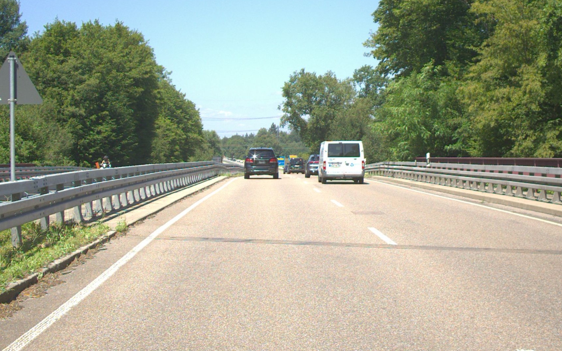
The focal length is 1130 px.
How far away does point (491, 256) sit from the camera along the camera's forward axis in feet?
45.9

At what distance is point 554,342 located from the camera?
8255mm

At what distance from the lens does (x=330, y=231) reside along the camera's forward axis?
17881 mm

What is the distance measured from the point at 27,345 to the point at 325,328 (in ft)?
7.50

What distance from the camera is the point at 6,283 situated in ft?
34.5

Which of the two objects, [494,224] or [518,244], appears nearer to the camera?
[518,244]

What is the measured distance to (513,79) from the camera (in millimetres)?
57383

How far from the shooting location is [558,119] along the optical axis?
51.5 m

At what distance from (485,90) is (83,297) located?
43.2m

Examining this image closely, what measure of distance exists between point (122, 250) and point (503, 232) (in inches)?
241

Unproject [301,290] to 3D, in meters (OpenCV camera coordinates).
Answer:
(0.20, 1.13, 11.11)

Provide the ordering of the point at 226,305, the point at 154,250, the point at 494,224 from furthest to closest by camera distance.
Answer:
the point at 494,224, the point at 154,250, the point at 226,305

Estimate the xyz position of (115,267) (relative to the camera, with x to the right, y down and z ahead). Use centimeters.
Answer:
(-194, 107, 1326)

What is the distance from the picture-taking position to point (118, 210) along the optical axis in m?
22.2

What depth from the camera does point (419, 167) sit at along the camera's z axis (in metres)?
54.6

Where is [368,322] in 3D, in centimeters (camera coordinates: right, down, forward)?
(71, 119, 914)

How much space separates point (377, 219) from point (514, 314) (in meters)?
11.5

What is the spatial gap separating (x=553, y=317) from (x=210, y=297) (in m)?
3.20

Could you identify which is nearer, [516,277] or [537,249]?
[516,277]

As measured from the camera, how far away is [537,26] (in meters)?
53.2

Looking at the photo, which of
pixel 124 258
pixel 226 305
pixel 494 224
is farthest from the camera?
pixel 494 224

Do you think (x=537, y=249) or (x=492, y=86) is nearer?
(x=537, y=249)

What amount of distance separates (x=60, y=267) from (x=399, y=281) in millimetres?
3865
